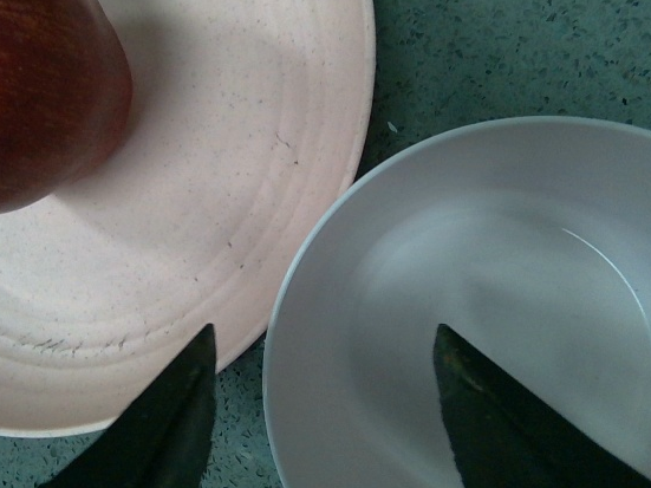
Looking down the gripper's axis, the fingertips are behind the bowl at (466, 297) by 0.037 meters.
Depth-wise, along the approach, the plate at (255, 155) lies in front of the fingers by 0.075 meters.
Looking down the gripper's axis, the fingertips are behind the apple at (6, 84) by 0.034 meters.
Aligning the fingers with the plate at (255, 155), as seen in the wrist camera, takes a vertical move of 0.012 meters up.
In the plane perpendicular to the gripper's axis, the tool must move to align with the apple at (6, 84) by 0.071 meters to the left and 0.045 meters up.
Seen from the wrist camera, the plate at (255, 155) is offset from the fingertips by 0.016 meters to the left.
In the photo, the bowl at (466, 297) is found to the right of the gripper.
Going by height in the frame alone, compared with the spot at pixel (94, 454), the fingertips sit higher.
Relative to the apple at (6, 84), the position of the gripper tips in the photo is lower.
